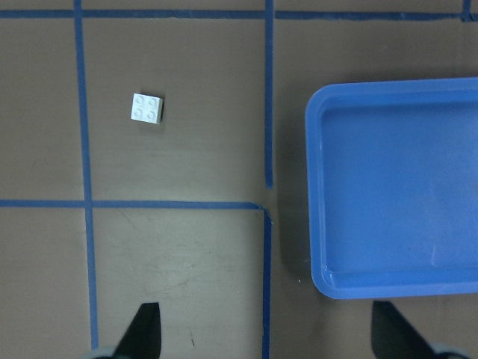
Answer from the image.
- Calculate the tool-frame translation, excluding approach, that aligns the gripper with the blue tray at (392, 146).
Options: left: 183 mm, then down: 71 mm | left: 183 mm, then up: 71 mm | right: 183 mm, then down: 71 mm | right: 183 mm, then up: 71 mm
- right: 183 mm, then up: 71 mm
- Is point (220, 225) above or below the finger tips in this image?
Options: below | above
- above
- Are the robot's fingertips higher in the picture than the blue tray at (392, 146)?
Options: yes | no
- no
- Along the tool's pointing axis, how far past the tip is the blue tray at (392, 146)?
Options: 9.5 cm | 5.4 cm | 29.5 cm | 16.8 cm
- 29.5 cm
